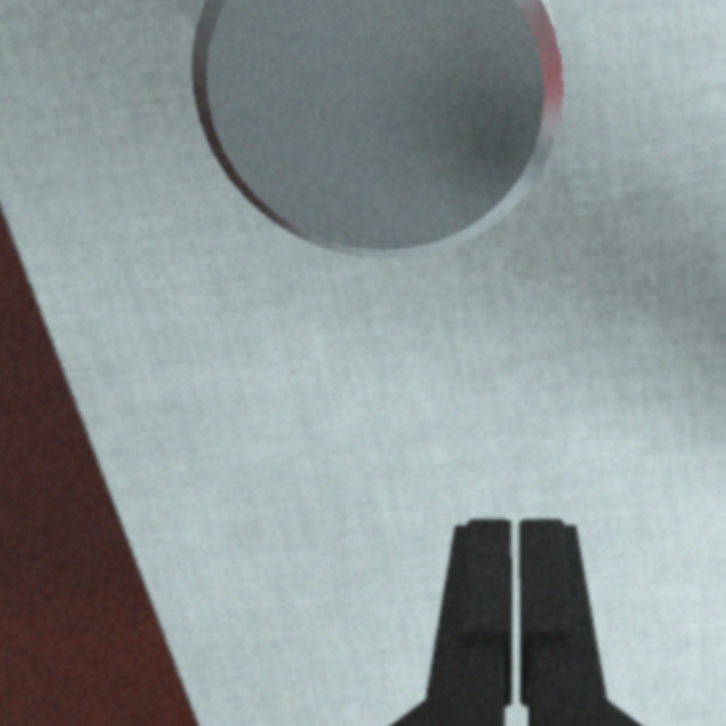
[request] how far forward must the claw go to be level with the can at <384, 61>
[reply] 3.0 in
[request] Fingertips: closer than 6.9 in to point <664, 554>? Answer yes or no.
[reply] no
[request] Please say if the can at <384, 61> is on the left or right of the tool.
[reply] left
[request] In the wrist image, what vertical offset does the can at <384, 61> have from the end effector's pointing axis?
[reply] up 2.1 in
